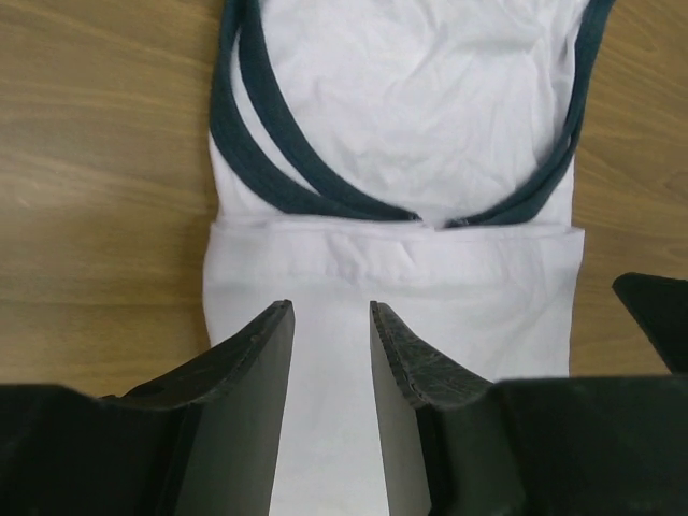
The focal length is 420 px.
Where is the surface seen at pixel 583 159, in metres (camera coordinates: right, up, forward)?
(0.182, 0.081, 0.322)

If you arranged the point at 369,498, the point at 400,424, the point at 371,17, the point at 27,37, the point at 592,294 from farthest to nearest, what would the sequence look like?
the point at 592,294 → the point at 369,498 → the point at 371,17 → the point at 27,37 → the point at 400,424

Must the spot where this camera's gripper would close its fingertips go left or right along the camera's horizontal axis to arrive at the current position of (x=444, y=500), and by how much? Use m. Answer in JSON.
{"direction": "right", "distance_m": 0.019}

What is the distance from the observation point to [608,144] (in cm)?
33.5

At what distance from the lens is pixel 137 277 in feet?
0.614

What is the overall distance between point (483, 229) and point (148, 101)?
183 mm

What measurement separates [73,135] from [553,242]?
27.8 cm

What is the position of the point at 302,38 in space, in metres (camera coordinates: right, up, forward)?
(-0.022, 0.113, 0.208)

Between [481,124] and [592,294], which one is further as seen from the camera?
[592,294]

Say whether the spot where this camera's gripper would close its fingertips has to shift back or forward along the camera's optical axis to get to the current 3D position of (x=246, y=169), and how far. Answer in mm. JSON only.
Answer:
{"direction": "forward", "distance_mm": 42}

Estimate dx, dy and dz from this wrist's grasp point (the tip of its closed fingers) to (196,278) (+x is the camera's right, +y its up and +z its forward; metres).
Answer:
(-0.066, 0.009, 0.049)

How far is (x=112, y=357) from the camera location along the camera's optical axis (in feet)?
0.609

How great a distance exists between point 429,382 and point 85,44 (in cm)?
18.9

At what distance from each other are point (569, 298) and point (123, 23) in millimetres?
305

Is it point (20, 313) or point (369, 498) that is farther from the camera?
point (369, 498)

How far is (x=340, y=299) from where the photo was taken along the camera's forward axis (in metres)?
0.224

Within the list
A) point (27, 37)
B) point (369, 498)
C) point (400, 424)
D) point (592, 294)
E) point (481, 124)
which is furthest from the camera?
point (592, 294)

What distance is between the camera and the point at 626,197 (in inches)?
13.91

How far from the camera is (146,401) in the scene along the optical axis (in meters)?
0.065

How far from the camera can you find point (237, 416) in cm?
7.8

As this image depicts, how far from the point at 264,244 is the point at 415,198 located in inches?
3.79

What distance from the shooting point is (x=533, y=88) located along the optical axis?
0.288 metres

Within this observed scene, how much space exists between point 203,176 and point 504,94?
20.1 centimetres

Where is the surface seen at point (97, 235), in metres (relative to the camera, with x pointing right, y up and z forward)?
(-0.107, 0.012, 0.178)

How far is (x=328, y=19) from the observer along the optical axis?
0.702 feet

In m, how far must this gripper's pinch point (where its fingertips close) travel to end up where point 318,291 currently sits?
0.069

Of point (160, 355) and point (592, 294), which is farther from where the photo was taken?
point (592, 294)
